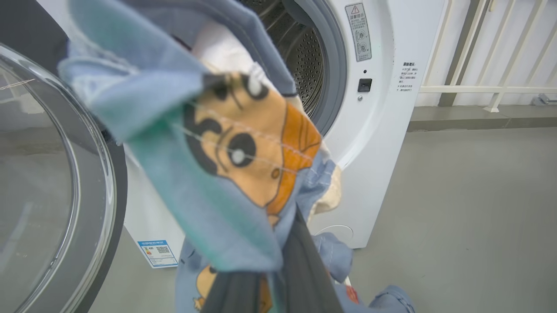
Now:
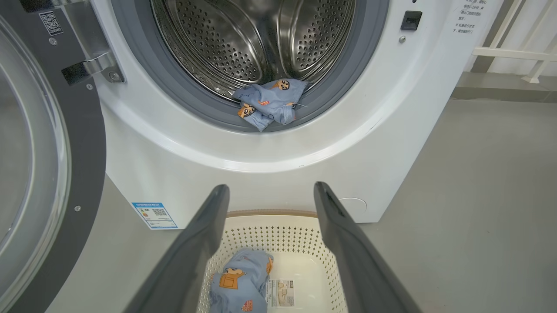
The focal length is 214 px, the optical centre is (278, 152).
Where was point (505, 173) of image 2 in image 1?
[477, 195]
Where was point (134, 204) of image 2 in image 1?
[139, 243]
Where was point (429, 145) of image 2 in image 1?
[406, 174]
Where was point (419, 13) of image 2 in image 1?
[370, 79]
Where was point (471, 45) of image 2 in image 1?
[412, 98]
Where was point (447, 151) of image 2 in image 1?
[423, 179]
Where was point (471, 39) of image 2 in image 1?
[411, 94]
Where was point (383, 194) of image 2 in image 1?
[365, 221]
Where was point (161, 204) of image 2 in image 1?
[165, 241]
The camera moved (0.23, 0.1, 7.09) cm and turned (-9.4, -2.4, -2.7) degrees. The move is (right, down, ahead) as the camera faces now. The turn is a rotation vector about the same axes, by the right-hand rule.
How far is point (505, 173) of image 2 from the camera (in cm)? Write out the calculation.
In image 1: (477, 195)
Lens distortion: too large to triangulate
Depth ≈ 67.9 cm
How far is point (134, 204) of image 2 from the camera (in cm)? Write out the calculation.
In image 1: (139, 243)
Lens distortion: small
Without the rotation = (139, 243) rotated by (9.4, 2.4, 2.7) degrees = (155, 196)
Disparity in x = 155 - 134 = 21 px
Pixels from centre = 155 - 278 = -123 px
Depth = (focal length * move right - pixels from centre * move ahead) / disparity = (214 * 0.23 - (-123) * 7.09) / 21 = (49.22 - (-872.07)) / 21 = 921.29 / 21 = 43.9 cm
